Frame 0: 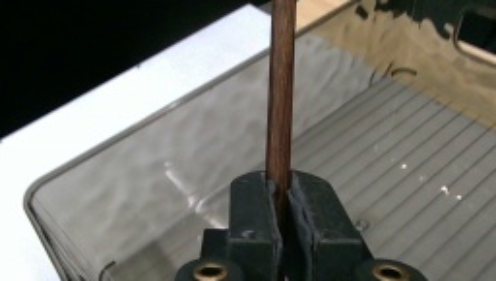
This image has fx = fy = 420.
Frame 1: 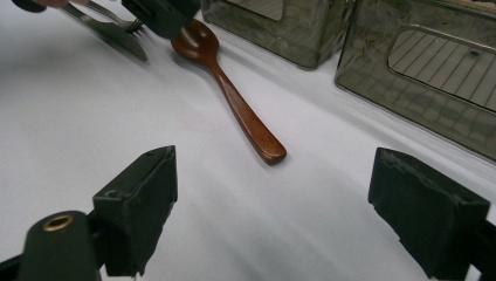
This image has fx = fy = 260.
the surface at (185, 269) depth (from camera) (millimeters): 117
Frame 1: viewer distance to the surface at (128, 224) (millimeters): 60
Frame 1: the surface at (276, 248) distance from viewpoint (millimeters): 123
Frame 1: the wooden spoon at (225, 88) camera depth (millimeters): 197
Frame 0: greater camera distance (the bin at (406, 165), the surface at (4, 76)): surface at (4, 76)
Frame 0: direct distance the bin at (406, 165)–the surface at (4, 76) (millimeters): 351
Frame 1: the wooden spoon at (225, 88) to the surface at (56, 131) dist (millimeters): 123
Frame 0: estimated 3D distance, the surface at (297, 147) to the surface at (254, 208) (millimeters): 187
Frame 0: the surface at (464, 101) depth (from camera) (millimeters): 282
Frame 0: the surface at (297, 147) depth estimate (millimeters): 271
